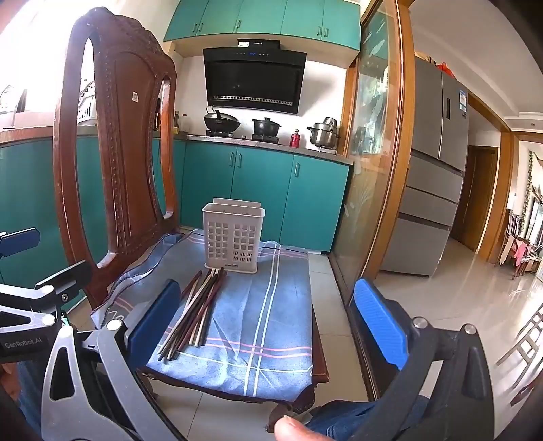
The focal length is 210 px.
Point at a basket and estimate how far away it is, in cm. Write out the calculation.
Location: (232, 224)
Opposite edges: (204, 231), (259, 238)
Apparent size = √((259 - 204)² + (238 - 231)²) = 55 px
True size ≈ 13.7 cm
Distance from the camera = focal length · true size / apparent size = 210 · 13.7 / 55 = 52.3 cm
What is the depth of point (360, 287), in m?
0.104
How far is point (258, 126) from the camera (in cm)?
165.4
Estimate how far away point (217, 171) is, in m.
1.562
